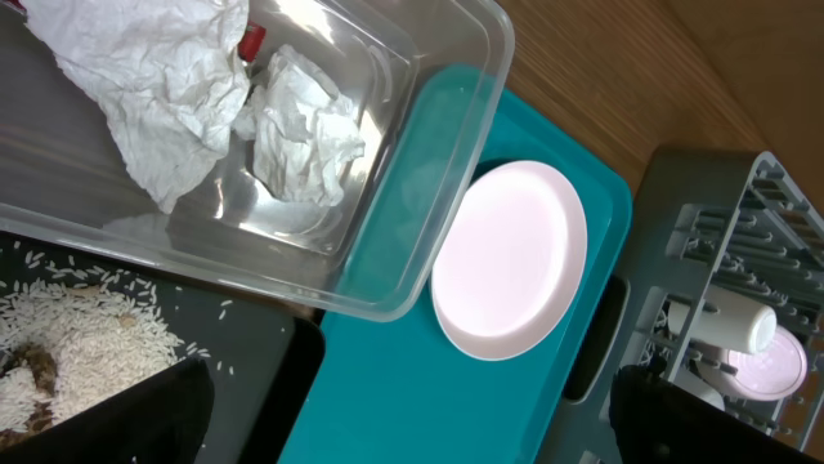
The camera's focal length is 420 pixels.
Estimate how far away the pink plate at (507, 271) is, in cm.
39.1
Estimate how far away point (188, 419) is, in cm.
8.6
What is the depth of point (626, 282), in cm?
46.8
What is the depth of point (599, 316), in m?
0.475
